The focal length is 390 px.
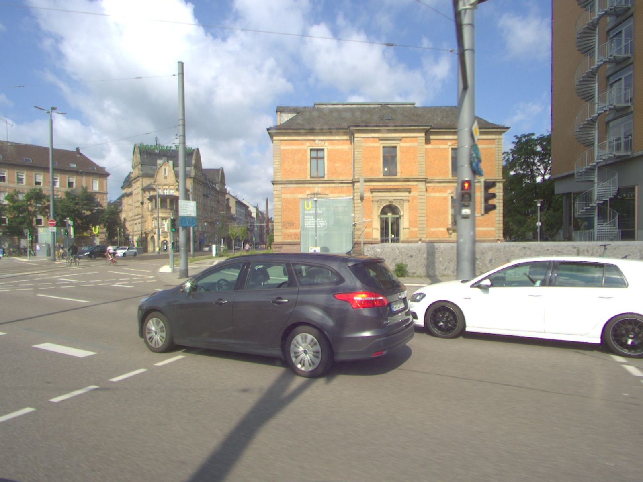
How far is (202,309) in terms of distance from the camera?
216 inches

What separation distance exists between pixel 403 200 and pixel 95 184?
70.2 metres

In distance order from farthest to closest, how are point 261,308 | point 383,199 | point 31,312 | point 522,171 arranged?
point 522,171 > point 383,199 > point 31,312 > point 261,308

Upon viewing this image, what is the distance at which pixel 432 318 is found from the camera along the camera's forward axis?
7.02 m

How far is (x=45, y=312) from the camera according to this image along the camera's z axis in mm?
9779

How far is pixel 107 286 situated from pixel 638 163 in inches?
1432

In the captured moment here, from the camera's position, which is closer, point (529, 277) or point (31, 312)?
point (529, 277)

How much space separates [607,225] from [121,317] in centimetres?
3848

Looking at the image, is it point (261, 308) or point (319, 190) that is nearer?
point (261, 308)

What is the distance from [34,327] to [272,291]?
6.14 meters

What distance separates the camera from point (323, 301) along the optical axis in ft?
15.5

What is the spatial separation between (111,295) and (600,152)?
37.5 meters

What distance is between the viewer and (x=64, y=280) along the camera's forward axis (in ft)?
61.3

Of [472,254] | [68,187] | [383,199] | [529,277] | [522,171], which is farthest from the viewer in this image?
[68,187]

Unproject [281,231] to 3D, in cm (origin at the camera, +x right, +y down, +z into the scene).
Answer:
(-355, -81, 3449)

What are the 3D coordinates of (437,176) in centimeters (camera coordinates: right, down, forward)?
(1014, -540, 3473)

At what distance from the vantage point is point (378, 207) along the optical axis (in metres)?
33.8

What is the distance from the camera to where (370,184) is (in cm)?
3383

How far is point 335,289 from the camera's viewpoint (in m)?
4.73

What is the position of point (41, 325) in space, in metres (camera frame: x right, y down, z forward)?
(-5.91, 1.72, 8.28)

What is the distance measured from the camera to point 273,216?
34.4 metres

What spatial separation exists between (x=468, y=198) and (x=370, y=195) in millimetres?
23988
